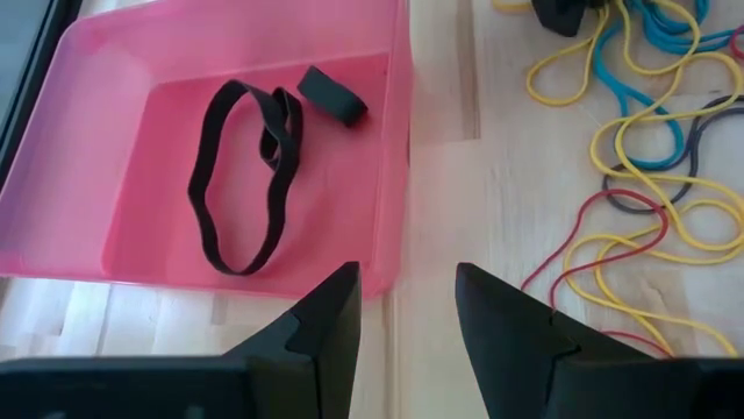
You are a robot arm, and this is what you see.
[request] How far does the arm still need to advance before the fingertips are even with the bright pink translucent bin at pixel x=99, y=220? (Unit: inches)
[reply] 6.6 in
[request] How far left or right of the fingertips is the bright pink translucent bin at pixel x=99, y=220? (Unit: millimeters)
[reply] 222 mm left
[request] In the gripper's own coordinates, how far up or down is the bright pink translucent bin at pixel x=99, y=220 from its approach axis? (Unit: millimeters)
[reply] 47 mm down
